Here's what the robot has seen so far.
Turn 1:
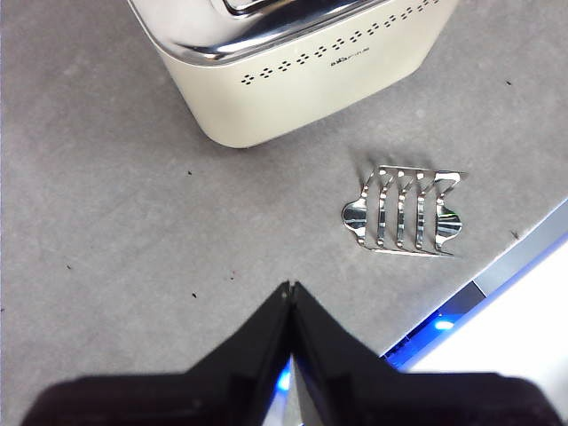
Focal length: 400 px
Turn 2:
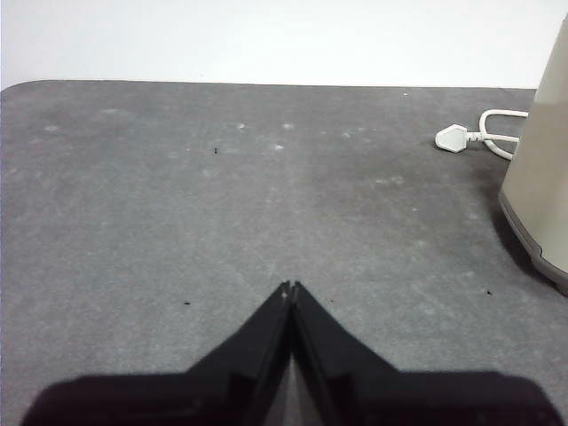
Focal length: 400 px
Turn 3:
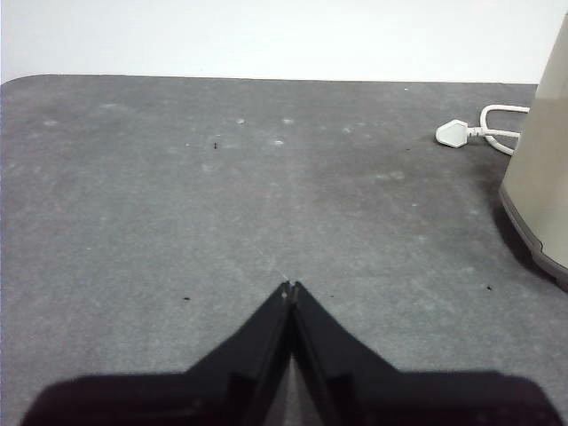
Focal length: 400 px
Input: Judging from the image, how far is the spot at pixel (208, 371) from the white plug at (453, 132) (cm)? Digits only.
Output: 49.6
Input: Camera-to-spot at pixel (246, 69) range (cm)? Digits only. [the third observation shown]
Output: 70.3
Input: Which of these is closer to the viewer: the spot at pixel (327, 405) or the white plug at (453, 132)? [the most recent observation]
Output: spot at pixel (327, 405)
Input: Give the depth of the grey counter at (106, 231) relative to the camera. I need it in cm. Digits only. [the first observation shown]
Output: 39.9
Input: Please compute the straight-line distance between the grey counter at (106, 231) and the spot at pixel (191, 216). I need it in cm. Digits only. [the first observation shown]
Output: 8.3
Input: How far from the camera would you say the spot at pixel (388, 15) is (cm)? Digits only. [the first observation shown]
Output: 27.1
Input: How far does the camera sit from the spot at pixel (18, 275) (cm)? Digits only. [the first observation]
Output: 39.1
